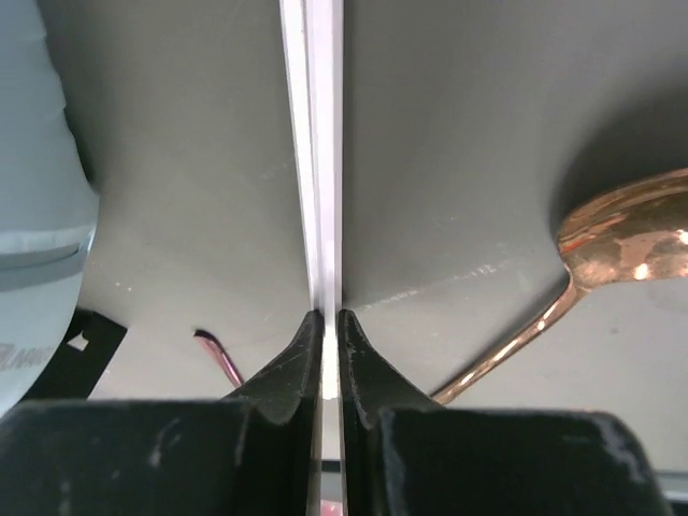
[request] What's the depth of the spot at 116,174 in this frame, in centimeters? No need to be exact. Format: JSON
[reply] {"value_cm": 12}
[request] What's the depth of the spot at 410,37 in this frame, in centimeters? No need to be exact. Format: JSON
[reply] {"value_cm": 7}
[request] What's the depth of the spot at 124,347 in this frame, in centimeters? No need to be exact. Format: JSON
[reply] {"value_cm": 26}
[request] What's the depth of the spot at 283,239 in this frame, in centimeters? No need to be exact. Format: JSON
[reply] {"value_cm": 13}
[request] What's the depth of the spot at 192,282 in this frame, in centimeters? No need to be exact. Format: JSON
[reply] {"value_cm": 17}
